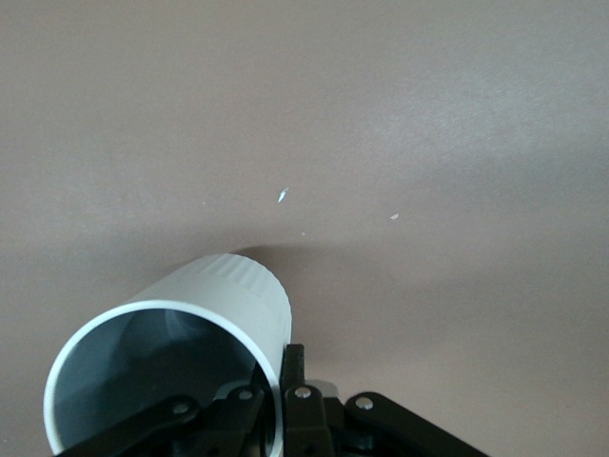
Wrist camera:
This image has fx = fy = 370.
How far is the cup at 181,352 from me, looking through this camera? (Unit: centimetres)
19.0
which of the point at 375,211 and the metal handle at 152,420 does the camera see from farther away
Not in this picture.
